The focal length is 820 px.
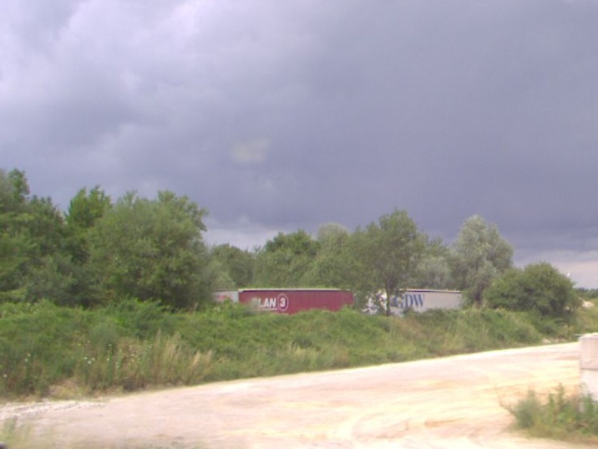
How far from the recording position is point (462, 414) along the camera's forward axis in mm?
25115

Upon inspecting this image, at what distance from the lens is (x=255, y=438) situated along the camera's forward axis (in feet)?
69.4

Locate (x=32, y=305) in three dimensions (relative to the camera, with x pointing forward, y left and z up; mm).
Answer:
(42106, 12477, -3886)

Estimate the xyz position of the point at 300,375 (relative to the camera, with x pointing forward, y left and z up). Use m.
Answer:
(43.25, -0.09, -7.64)

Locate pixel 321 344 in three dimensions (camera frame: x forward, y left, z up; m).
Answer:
(49.69, -1.36, -6.97)

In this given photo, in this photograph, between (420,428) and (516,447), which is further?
(420,428)

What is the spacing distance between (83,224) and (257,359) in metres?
21.5

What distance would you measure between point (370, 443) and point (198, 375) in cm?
2259

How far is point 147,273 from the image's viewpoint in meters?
52.7

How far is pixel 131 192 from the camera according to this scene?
53.0m

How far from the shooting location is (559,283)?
249ft

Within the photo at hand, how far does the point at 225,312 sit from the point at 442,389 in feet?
63.2

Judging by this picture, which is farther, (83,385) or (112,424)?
(83,385)

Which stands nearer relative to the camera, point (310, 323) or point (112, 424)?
point (112, 424)

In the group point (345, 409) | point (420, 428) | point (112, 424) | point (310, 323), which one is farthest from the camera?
point (310, 323)

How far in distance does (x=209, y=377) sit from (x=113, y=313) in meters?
5.67

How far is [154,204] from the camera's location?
55688 millimetres

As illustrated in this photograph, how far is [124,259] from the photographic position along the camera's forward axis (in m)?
52.2

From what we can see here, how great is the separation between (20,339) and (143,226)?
54.0 ft

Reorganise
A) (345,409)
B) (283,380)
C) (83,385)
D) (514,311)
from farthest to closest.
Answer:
(514,311) > (283,380) > (83,385) > (345,409)

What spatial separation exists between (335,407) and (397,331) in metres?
29.9

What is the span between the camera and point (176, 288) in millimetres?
53483

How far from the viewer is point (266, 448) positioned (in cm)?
1934
